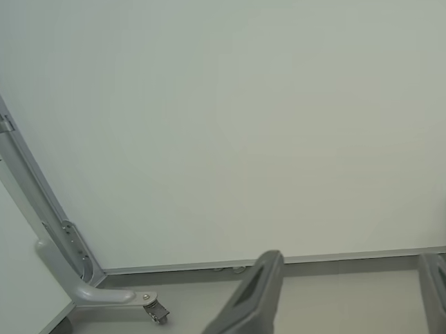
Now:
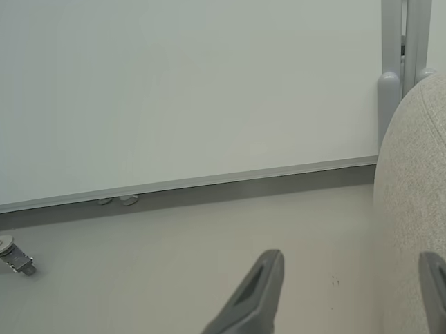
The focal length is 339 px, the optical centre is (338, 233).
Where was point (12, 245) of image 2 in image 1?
[156, 299]
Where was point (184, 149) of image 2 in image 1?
[293, 234]
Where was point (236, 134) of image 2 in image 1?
[334, 225]
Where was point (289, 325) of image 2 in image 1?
out of view
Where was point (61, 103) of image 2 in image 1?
[212, 198]
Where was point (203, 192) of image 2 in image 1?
[297, 267]
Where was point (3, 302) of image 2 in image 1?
out of view
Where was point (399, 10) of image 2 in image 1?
out of view
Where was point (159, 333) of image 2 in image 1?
out of view
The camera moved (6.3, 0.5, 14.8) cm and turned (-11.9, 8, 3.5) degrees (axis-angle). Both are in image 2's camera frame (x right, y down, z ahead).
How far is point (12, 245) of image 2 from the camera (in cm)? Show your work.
Same point in image 1: (156, 299)
Lens distortion: too large to triangulate
Depth by eye ≈ 61.0 cm
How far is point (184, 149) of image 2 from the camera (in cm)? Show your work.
Same point in image 1: (293, 234)
Lens distortion: small
Without the rotation = (293, 234) rotated by (11.9, -8, -3.5) degrees = (240, 166)
Disparity in x = 240 − 184 = 56 px
Pixels from centre = 240 − 338 = -98 px
Depth = (focal length × move right − pixels from centre × move ahead) ÷ disparity = (339 × 6.3 − (-98) × 14.8) ÷ 56 = (2135.7 − (-1450.4)) ÷ 56 = 3586.1 ÷ 56 = 64.0 cm
